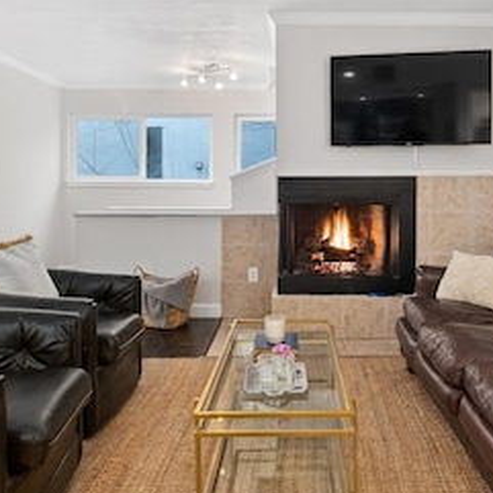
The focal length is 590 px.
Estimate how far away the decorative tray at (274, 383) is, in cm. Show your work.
Edge pixels: (244, 381), (308, 379)
Physical size ≈ 25.3 cm
Size in the image = √((308 − 244)² + (381 − 379)²) = 64 px
Distance = focal length × physical size ÷ size in the image = 590 × 25.3 ÷ 64 = 233.2 cm
